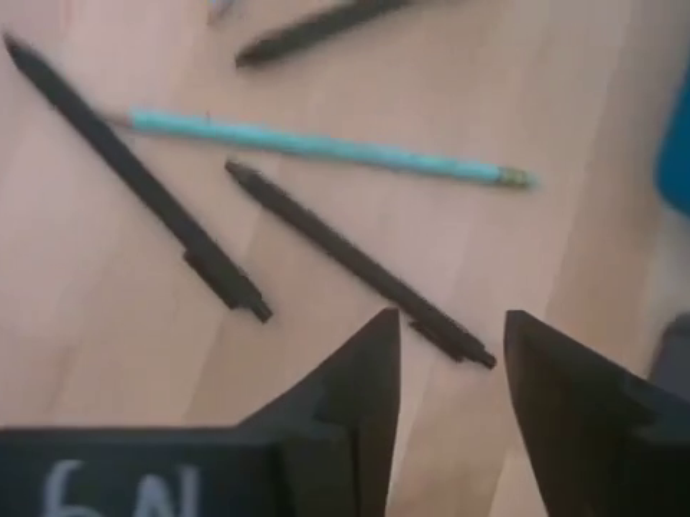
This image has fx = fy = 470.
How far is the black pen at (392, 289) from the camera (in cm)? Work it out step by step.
Physical size: about 14.4 cm
Endpoints: (233, 161), (490, 368)
Apparent size = sqrt((490 - 233)^2 + (368 - 161)^2) = 330 px
Distance from the camera = focal length * physical size / apparent size = 470 * 14.4 / 330 = 20.5 cm
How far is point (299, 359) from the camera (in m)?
0.19
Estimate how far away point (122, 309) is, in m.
0.18
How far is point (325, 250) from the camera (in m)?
0.20
